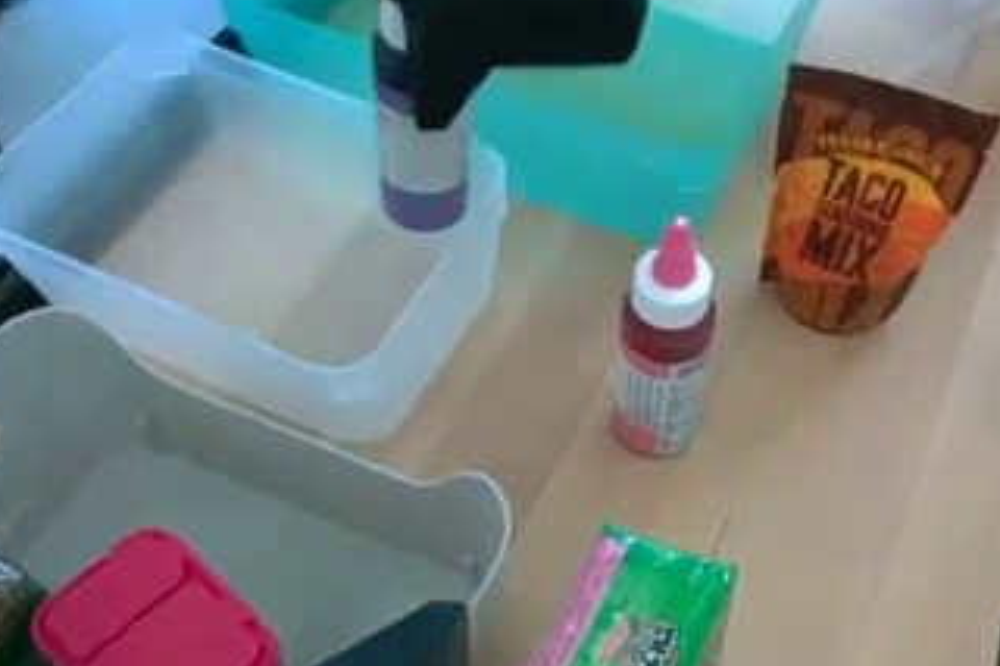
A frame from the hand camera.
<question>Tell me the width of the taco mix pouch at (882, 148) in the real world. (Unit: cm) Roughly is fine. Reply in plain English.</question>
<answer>About 7 cm across.</answer>
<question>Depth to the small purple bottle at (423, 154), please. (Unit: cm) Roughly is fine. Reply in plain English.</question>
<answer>The depth is 37 cm.</answer>
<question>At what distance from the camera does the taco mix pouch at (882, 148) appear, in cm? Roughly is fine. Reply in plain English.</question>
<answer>The taco mix pouch at (882, 148) sits about 38 cm away.</answer>
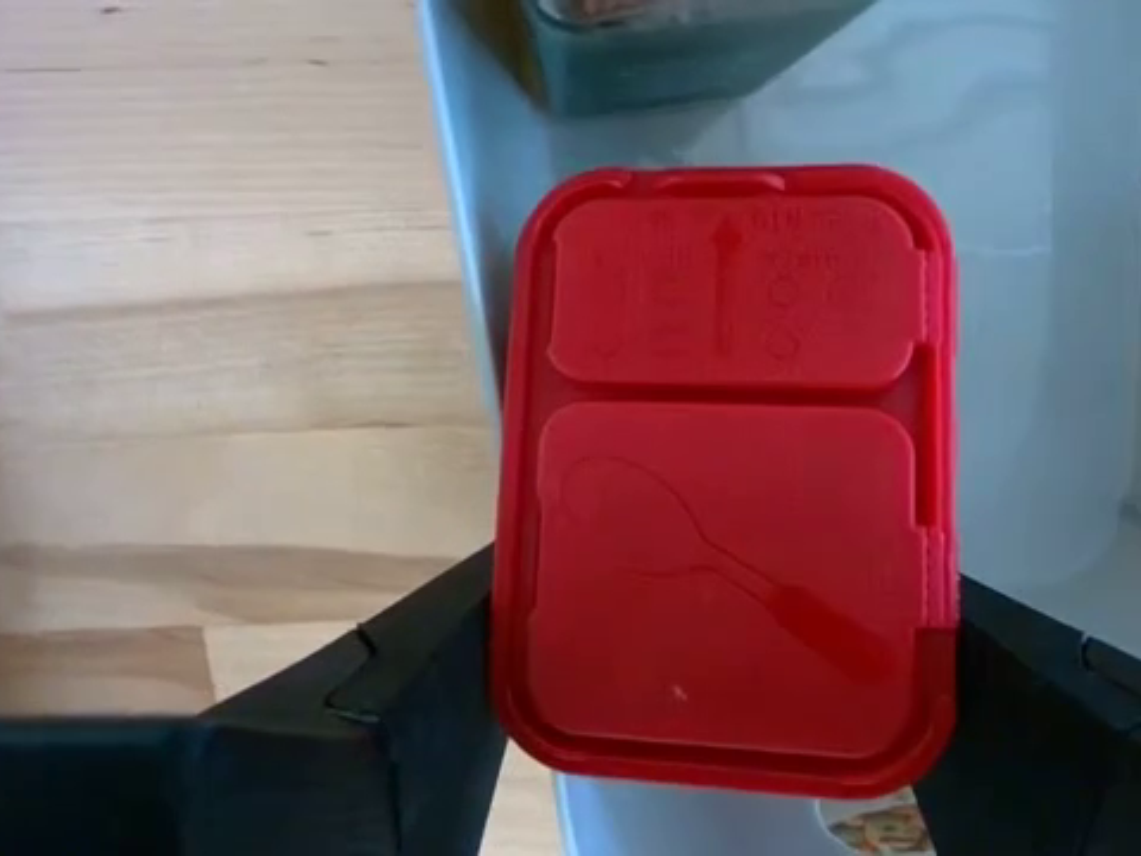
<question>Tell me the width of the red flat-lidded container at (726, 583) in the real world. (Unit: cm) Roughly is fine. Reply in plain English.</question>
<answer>About 5 cm across.</answer>
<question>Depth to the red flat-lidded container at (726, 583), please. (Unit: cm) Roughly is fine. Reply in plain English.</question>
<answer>The depth is 8 cm.</answer>
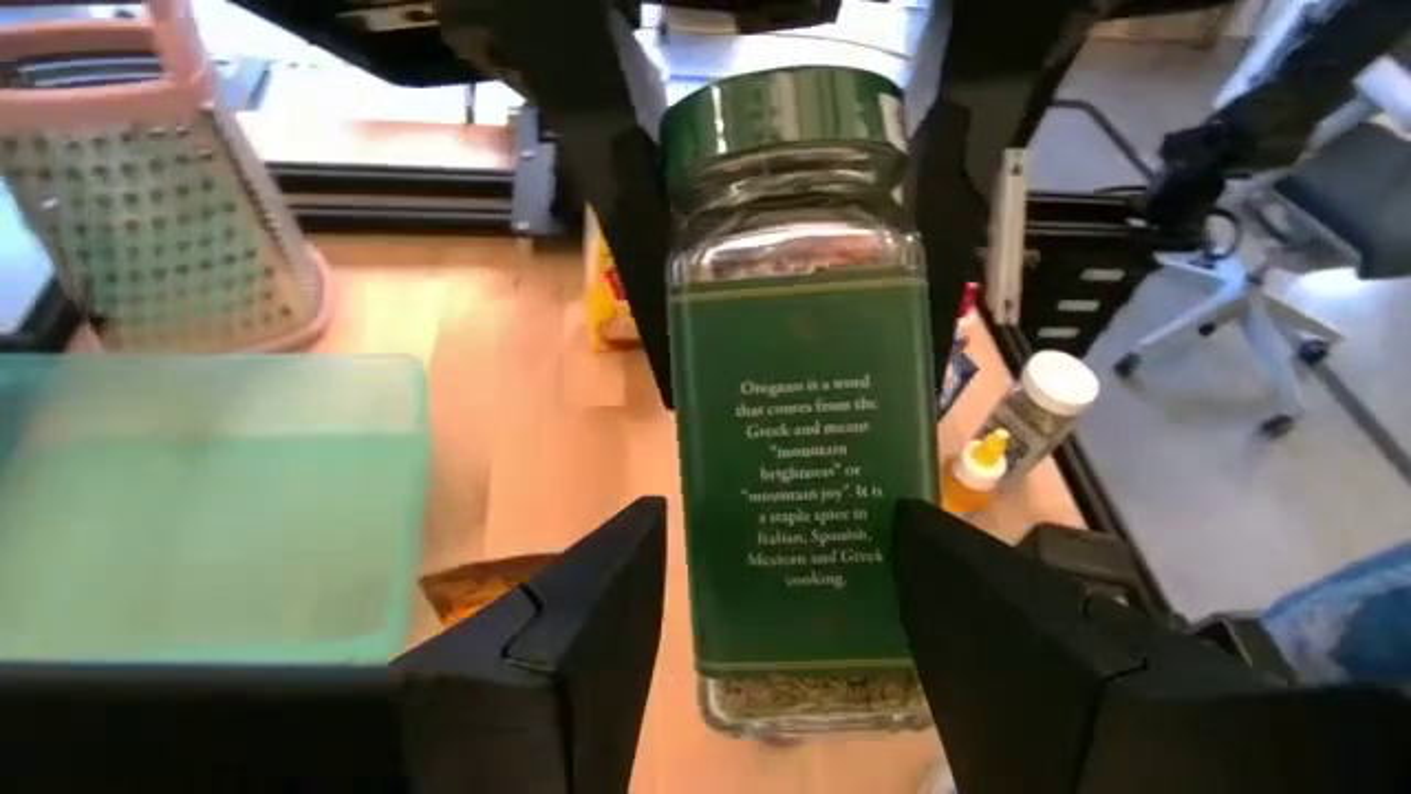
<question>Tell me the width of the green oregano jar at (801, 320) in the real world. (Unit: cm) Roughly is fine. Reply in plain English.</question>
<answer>About 4 cm across.</answer>
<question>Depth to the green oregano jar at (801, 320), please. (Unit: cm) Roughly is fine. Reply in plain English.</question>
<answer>The depth is 11 cm.</answer>
